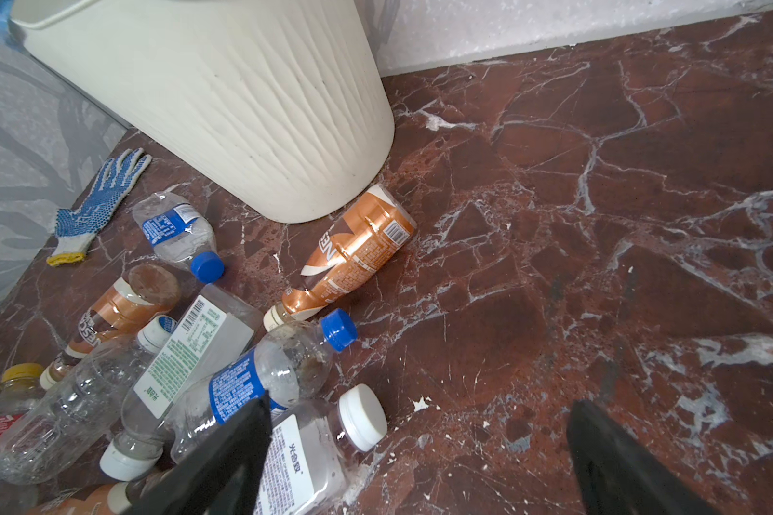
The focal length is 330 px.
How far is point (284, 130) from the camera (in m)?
0.283
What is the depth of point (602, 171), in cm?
30.6
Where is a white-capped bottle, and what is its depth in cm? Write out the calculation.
Location: (56, 431)
Edges: (65, 376), (111, 424)
Span in pixels = √((111 − 65)² + (424 − 376)²) = 66 px
True span ≈ 6.0 cm
Distance = focal length × true span / span in pixels = 330 × 6.0 / 66 = 30.0 cm
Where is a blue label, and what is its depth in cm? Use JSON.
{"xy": [168, 224], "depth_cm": 40.2}
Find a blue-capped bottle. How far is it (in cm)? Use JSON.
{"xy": [287, 365], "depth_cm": 25.0}
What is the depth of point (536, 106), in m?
0.368
